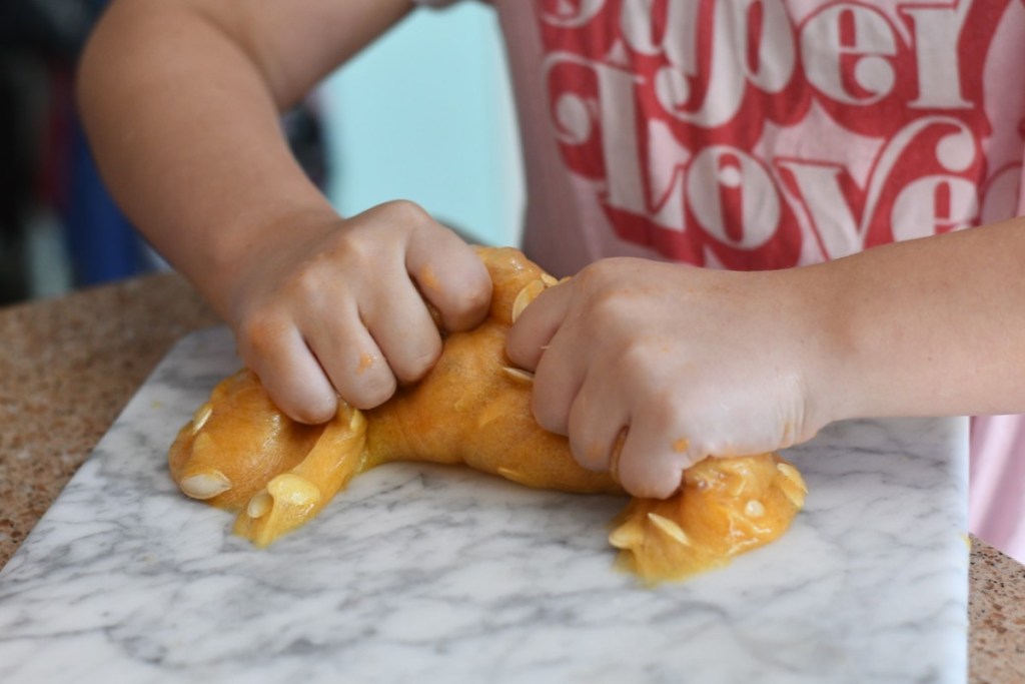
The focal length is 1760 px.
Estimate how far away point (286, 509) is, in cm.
48.3
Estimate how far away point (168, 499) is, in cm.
50.8
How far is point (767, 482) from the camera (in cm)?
46.4
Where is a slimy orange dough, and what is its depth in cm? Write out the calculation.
Location: (475, 438)
Endpoints: (188, 423), (804, 489)
Apparent size = sqrt((804 - 188)^2 + (489 - 423)^2) = 620 px
Actual size ≈ 17.5 cm
Distance = focal length * actual size / apparent size = 1760 * 17.5 / 620 = 49.7 cm
